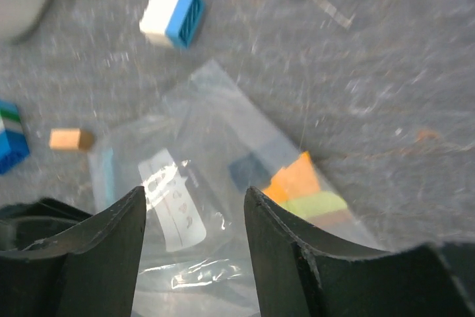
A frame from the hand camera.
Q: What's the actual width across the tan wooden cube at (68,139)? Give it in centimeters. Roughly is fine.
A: Something like 3 cm.
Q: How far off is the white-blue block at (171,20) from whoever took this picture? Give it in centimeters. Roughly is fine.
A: 34 cm, roughly.
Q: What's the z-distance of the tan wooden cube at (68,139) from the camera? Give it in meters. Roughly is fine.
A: I'd say 0.37 m.
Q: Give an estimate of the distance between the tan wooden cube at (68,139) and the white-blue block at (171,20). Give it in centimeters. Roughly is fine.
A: Estimated: 20 cm.
